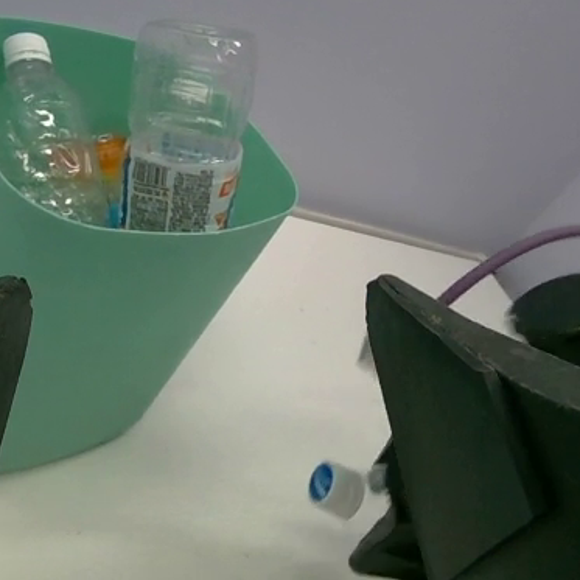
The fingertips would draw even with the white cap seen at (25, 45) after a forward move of 25.8cm.
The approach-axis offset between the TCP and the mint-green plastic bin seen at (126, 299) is 9.0cm.
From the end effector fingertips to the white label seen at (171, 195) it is 19.1cm.
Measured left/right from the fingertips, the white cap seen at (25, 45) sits 12.2cm left.
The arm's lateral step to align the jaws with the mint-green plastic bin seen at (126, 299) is 4.5cm left.
